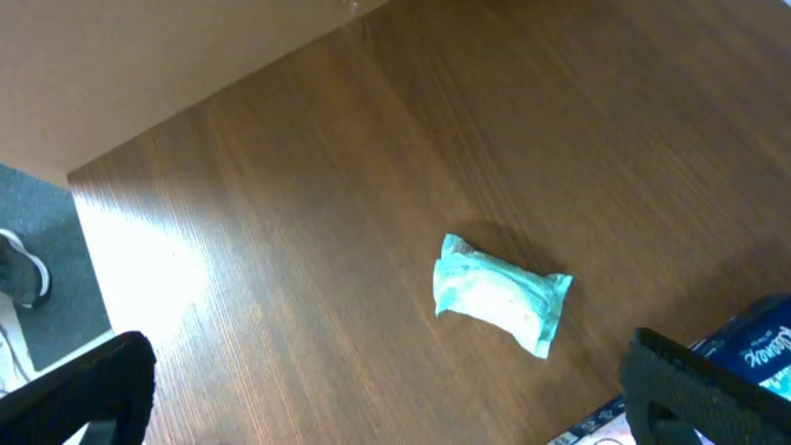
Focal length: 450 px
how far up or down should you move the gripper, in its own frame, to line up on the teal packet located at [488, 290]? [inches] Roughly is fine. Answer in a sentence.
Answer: In gripper coordinates, the vertical correction needed to align with the teal packet located at [488, 290] is 7 inches down.
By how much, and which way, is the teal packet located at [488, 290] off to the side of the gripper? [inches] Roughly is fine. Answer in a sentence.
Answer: The side-to-side move that centers the gripper on the teal packet located at [488, 290] is 3 inches right.
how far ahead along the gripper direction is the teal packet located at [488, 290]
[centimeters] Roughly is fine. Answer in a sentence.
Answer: The forward distance from the fingertips along the gripper's axis to the teal packet located at [488, 290] is 24 centimeters.
